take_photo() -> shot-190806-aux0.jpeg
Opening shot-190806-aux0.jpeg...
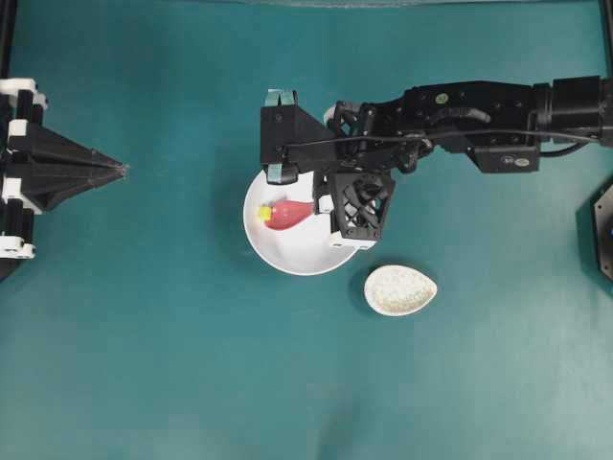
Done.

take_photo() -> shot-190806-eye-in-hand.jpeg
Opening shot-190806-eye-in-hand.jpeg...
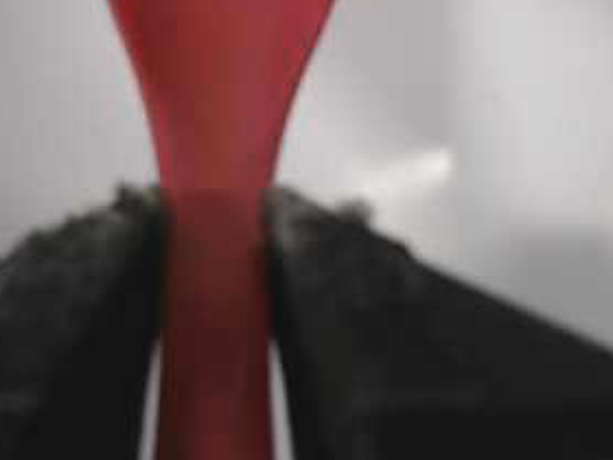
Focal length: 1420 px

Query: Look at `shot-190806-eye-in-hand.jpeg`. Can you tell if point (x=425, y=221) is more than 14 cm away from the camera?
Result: Yes
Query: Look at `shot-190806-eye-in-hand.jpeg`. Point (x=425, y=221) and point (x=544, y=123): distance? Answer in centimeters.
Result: 2.6 cm
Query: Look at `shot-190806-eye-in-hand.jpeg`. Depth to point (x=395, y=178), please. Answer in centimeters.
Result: 23.9 cm
